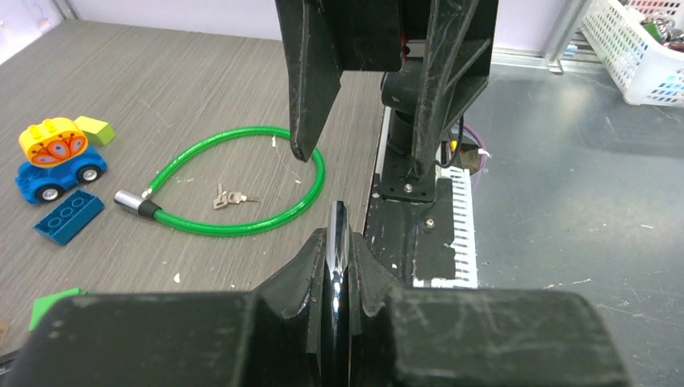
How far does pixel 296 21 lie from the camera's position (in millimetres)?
166

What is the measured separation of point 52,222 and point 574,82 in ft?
2.651

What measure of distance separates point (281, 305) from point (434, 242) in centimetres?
35.5

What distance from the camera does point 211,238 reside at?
409mm

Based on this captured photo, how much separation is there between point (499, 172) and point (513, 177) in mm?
19

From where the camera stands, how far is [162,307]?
0.033m

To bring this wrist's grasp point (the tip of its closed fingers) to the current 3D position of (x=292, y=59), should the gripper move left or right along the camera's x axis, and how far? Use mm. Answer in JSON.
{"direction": "left", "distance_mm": 21}

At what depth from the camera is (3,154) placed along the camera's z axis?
489mm

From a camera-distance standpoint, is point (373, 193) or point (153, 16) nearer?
point (373, 193)

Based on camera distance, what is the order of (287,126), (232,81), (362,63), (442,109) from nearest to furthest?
(442,109) → (362,63) → (287,126) → (232,81)

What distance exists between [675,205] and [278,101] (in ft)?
1.873

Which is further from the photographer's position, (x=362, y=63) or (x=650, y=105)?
(x=650, y=105)

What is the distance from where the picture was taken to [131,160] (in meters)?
0.487

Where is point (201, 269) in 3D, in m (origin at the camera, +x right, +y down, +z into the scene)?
(-0.156, 0.083, 0.384)

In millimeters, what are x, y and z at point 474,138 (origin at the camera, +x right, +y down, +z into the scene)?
(197, -84, 517)

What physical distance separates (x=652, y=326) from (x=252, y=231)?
16.99 inches

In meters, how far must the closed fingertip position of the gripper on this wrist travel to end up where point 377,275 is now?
0.058

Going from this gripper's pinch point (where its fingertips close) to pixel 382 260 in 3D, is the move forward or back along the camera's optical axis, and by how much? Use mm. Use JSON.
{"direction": "forward", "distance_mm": 245}

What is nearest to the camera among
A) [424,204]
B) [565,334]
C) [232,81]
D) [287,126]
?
[565,334]

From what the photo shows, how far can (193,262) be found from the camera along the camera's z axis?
0.389 meters

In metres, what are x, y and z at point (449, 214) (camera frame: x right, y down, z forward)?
(0.133, 0.024, 0.429)

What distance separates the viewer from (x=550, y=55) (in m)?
0.648

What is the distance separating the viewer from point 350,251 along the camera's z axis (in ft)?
0.373

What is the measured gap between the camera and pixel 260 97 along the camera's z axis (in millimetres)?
579

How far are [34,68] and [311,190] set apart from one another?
59.3 cm

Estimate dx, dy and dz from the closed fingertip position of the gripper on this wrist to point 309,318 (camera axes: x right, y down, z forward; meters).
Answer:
(-0.003, 0.007, -0.079)

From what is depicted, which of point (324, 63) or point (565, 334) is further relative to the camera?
point (324, 63)
